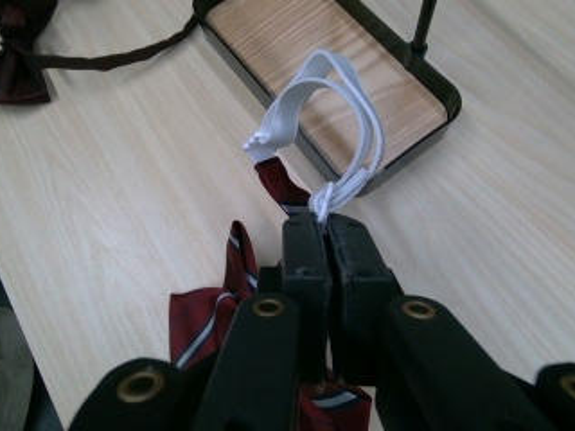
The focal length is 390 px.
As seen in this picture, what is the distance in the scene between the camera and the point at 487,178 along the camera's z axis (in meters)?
0.266

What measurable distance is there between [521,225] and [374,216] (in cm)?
9.4

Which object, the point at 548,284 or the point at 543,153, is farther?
the point at 543,153

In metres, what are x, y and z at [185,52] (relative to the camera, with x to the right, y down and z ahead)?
(-0.083, -0.133, 0.317)

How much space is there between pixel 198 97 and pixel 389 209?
0.168 meters

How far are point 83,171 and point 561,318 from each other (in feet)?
1.113

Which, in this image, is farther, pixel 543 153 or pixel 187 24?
pixel 187 24

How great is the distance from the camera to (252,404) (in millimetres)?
49

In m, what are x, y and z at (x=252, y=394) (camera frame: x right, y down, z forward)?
(-0.005, 0.023, 0.051)

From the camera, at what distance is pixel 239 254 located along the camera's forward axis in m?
0.257

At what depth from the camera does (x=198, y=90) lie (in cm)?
30.5

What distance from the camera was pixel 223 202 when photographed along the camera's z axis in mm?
277

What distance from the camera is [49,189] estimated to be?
0.955 ft

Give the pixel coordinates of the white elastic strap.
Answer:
(342, 108)

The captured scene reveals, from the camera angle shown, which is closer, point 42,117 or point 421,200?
point 421,200

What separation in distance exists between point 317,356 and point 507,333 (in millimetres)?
210

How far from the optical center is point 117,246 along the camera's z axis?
0.896 ft

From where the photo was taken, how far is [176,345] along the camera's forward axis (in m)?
0.246
